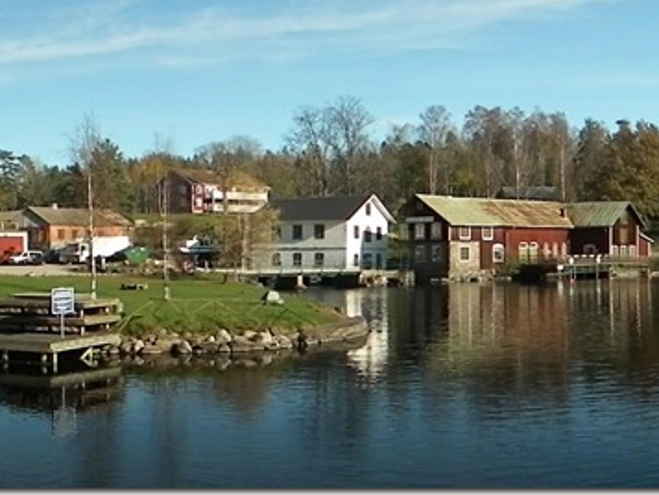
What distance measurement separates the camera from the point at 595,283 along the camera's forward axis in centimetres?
6299

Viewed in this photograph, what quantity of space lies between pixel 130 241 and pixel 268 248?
42.0ft

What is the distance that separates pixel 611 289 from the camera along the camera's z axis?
56.9m

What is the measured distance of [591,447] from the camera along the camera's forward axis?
655 inches

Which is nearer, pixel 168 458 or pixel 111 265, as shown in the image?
pixel 168 458

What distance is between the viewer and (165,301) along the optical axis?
106 feet

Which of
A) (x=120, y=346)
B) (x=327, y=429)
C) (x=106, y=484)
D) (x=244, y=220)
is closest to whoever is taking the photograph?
(x=106, y=484)

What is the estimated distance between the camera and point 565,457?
630 inches

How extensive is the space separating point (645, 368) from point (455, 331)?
9.31 m

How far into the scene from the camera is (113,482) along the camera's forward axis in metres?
14.6

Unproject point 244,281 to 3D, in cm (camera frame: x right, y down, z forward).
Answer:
(-373, 150, 5348)

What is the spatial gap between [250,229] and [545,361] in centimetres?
3658

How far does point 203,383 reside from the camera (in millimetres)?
23269

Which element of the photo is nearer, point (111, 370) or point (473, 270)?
point (111, 370)

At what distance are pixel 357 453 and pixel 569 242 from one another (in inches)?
2433

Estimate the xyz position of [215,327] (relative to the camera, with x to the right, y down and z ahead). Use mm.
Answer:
(-2704, 1897, 28761)

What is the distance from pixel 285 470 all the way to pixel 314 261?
177 feet

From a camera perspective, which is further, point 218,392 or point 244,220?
point 244,220

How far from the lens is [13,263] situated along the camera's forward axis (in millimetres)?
64994

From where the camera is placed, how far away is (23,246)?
69.9 metres

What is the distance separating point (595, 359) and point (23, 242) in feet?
162

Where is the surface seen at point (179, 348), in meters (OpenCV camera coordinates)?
(-3.40, 2.29, 27.63)

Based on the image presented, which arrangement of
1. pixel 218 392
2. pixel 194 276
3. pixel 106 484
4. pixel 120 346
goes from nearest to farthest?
pixel 106 484, pixel 218 392, pixel 120 346, pixel 194 276
